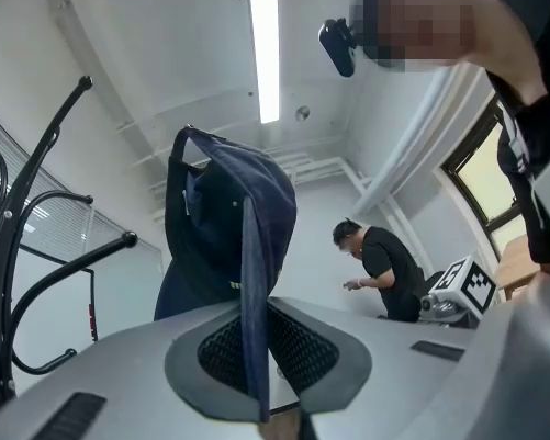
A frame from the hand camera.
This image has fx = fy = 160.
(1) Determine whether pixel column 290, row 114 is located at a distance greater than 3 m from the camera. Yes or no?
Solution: no
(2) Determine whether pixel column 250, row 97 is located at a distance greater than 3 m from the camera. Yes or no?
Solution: no
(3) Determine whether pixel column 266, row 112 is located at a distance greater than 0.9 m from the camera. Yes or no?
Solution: yes
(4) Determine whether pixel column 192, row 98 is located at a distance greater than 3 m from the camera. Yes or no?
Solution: no
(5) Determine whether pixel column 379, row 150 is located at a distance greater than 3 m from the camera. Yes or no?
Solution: no
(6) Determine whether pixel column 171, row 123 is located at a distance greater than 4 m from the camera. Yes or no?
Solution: no
